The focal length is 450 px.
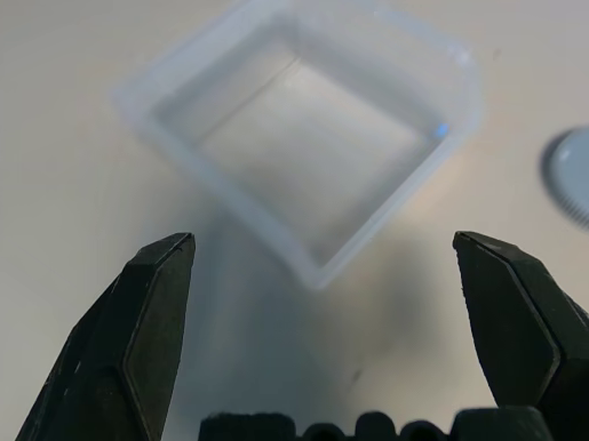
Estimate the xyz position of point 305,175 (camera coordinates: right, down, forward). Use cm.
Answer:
(0.5, -2.0, 20.1)

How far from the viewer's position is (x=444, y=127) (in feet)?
0.677

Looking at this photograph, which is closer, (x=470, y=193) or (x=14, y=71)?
(x=470, y=193)

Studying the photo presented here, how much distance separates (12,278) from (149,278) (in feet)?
0.421

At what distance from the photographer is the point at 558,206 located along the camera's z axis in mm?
184

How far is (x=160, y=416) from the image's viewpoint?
0.094m

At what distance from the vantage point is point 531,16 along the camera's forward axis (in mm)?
239

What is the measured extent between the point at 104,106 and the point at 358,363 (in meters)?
0.183

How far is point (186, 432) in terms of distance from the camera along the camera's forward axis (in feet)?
0.512

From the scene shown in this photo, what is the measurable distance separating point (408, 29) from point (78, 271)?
19.4 centimetres

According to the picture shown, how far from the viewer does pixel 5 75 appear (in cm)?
25.9

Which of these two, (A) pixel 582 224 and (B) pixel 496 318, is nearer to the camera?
(B) pixel 496 318

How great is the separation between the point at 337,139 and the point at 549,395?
0.482 feet

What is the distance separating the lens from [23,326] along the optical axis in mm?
179

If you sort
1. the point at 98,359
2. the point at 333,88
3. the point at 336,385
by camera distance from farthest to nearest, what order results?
the point at 333,88 > the point at 336,385 > the point at 98,359

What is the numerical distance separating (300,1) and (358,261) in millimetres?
153

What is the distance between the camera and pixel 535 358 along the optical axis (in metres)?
0.085

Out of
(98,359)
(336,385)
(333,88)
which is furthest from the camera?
(333,88)

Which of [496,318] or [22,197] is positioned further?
[22,197]

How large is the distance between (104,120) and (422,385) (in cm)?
19.5

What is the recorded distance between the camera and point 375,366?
16.0 centimetres

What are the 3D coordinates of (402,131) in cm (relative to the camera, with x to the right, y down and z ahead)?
(4.9, -4.0, 20.7)

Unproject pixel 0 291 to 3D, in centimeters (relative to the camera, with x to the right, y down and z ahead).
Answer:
(-12.4, 3.0, 18.8)
